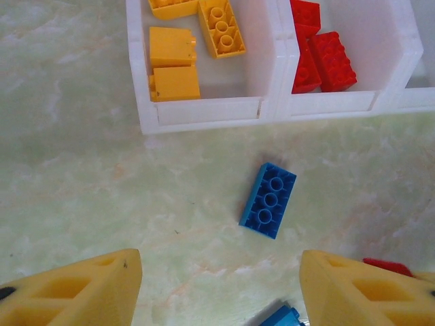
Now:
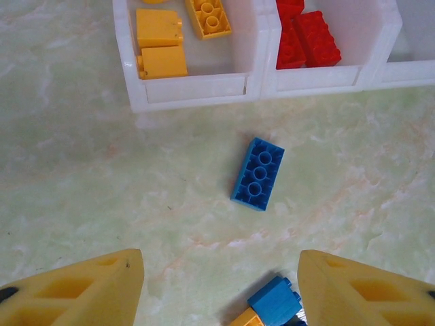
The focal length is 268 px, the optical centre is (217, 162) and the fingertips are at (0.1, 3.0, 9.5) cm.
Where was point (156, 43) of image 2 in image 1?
[169, 63]
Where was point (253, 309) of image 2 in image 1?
out of view
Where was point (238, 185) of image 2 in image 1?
[248, 211]
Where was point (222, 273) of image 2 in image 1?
[228, 301]
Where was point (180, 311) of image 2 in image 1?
out of view
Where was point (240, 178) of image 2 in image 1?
[250, 204]
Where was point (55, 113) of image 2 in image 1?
[62, 130]
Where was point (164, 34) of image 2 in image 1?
[177, 54]
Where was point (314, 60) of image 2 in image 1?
[329, 82]
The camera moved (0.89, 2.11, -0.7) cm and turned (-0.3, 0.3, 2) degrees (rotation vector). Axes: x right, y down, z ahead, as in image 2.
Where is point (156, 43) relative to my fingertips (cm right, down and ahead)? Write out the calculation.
Match in image 1: (169, 63)
Lens distortion: small
With the camera's turn undone = (169, 63) rotated by (0.3, -0.3, -2) degrees = (164, 63)
Parallax in y = 63 - 43 = 20 px
Pixels from centre = 63 - 162 = -99 px
Depth = (focal length × move down - pixels from centre × move ahead) / parallax = (268 × 2.11 - (-99) × (-0.7)) / 20 = (565.48 - 69.3) / 20 = 496.18 / 20 = 24.8 cm
Right of the camera = (x - centre x) × depth / focal length = (156 - 217) × 24.8 / 268 = -5.6 cm
Down from the camera = (y - centre y) × depth / focal length = (43 - 162) × 24.8 / 268 = -11.0 cm
From the fingertips = (right, down, depth) - fingertips = (-5.6, -11.0, 24.8) - (0.1, 3.0, 9.5) = (-5.7, -14.0, 15.3) cm
If I closed now, would that point be between the fingertips? no
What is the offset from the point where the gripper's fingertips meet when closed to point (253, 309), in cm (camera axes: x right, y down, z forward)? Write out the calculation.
Match in image 1: out of view, so can't triangulate
Depth ≈ 24.0 cm
Right of the camera = (x - centre x) × depth / focal length = (253 - 217) × 24.0 / 268 = 3.2 cm
Down from the camera = (y - centre y) × depth / focal length = (309 - 162) × 24.0 / 268 = 13.2 cm
From the fingertips = (right, down, depth) - fingertips = (3.2, 13.2, 24.0) - (0.1, 3.0, 9.5) = (3.1, 10.2, 14.5) cm
If I closed now, would that point be between the fingertips? no
